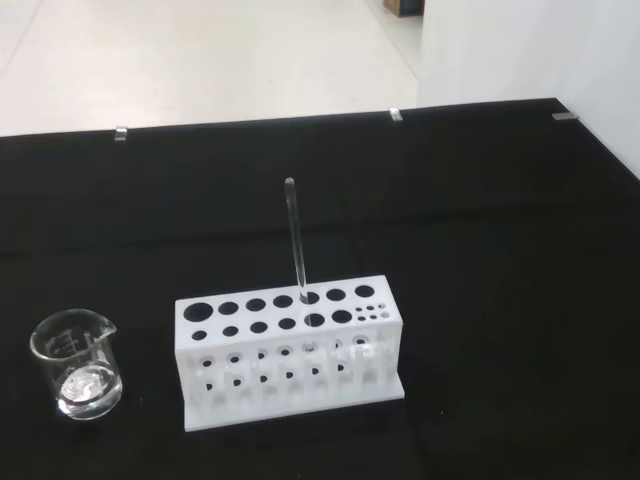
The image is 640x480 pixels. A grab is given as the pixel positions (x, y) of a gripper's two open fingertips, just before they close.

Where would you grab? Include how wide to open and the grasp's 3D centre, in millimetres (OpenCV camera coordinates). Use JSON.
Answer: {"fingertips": [[31, 371], [123, 335]], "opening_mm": 90, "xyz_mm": [-243, 112, 615]}

